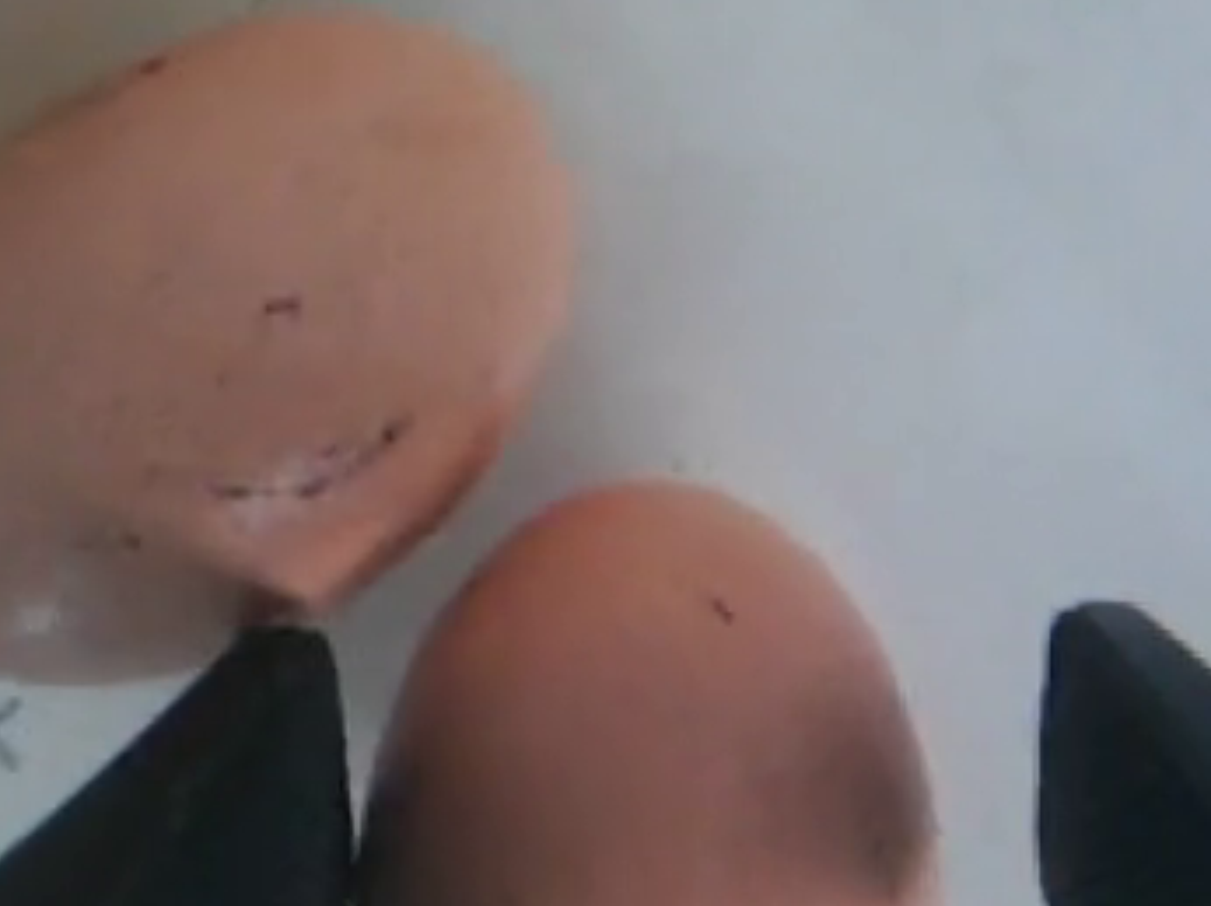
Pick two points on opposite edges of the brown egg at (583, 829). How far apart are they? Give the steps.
Physical size ≈ 3.9 cm
Opposite edges: (369, 829), (932, 829)
Size in the image = 932 - 369 = 563 px
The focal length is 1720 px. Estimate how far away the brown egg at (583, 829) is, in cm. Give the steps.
Depth = focal length * physical size / size in the image = 1720 * 3.9 / 563 = 11.9 cm
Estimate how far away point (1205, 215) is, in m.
0.16
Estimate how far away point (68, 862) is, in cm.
8.6
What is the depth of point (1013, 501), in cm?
15.9
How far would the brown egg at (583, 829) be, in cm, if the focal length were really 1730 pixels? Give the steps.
Depth = focal length * physical size / size in the image = 1730 * 3.9 / 563 = 12.0 cm
